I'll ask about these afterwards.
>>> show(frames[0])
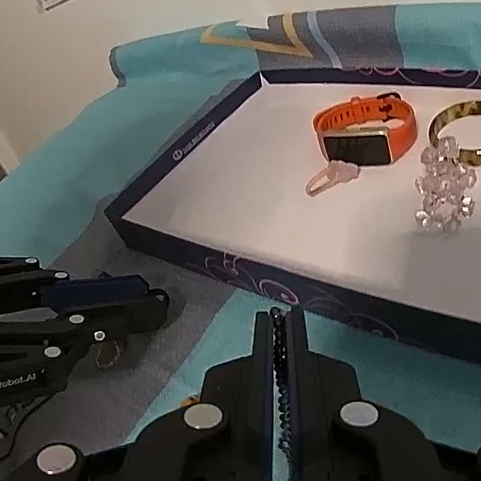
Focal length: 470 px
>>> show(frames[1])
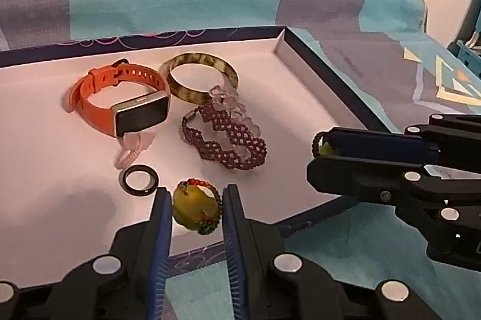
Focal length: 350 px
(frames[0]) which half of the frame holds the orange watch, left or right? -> right
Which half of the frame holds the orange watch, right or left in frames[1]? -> left
